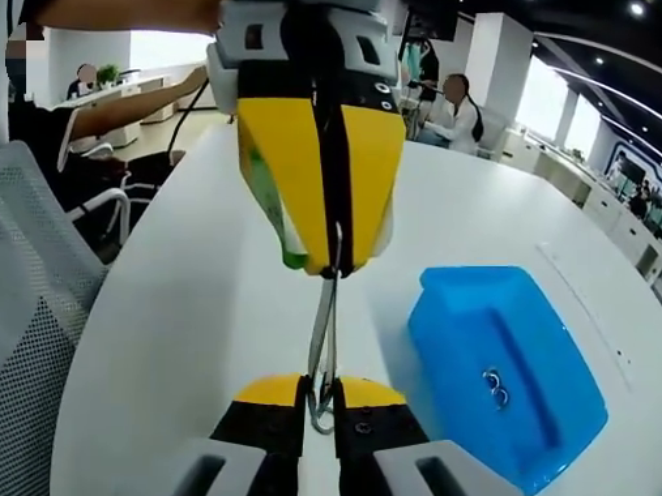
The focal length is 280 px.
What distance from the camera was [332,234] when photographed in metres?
0.073

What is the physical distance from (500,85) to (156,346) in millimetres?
4420

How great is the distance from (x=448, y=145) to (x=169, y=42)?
414.6cm

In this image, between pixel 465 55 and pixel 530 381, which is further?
pixel 465 55

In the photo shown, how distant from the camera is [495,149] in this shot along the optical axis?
1.903 m

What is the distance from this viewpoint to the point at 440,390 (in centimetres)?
15.6

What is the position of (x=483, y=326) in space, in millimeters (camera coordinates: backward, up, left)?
(-218, -71, -140)

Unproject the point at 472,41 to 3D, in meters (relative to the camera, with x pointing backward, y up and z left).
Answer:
(-2.895, 3.137, -2.164)

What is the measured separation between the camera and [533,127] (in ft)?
11.724

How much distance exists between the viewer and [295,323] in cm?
19.8

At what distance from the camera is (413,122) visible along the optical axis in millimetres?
2009

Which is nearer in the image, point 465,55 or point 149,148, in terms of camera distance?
point 149,148

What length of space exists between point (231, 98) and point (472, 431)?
0.197 metres

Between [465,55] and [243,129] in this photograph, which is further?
[465,55]

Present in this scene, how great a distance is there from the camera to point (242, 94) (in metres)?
0.070

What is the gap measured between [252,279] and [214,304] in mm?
40

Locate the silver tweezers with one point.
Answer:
(323, 326)

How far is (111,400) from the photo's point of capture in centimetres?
11.4
